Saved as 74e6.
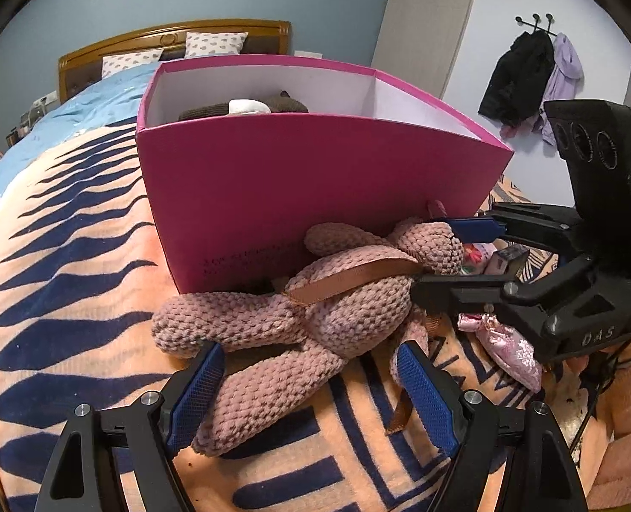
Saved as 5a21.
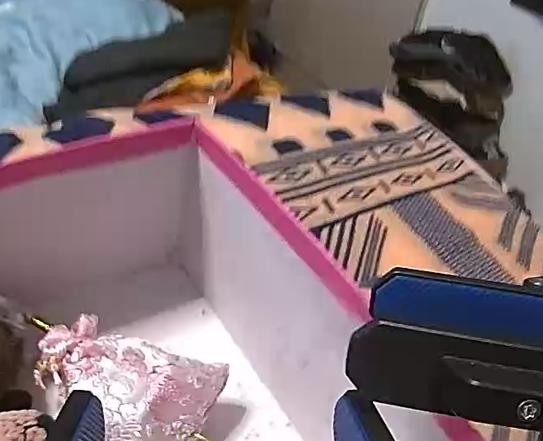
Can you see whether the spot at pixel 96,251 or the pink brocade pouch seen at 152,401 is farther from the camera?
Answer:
The spot at pixel 96,251 is farther.
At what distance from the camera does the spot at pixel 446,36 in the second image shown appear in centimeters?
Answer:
About 140.4 cm from the camera.
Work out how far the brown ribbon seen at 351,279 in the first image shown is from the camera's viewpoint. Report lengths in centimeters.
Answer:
Around 11.3 cm.
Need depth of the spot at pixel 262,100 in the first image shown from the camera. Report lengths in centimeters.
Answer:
Estimated at 26.7 cm.
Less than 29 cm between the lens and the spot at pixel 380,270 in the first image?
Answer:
yes
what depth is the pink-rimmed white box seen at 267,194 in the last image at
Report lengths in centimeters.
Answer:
It's 22.2 cm away.
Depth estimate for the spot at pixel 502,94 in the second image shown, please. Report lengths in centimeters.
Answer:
Looks like 145.5 cm.
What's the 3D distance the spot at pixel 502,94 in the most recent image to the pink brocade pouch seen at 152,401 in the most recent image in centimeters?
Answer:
Roughly 155.1 cm.
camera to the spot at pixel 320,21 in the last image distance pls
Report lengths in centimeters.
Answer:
Roughly 208.2 cm from the viewpoint.
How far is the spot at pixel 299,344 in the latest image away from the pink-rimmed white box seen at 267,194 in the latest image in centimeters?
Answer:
My estimate is 7.1 cm.
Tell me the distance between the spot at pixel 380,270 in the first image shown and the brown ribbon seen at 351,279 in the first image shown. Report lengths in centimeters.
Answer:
That's roughly 1.5 cm.
